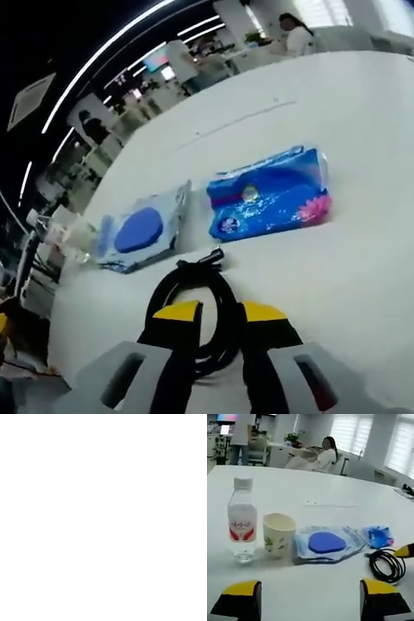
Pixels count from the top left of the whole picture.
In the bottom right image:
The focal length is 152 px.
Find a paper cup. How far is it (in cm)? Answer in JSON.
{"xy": [278, 534], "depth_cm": 28.7}
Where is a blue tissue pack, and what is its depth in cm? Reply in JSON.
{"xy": [379, 536], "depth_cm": 49.4}
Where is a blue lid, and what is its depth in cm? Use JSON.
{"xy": [323, 542], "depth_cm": 39.6}
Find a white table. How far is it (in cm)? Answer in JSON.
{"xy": [312, 491], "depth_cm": 77.6}
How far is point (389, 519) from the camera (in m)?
0.69
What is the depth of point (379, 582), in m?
0.10
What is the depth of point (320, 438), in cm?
503.6
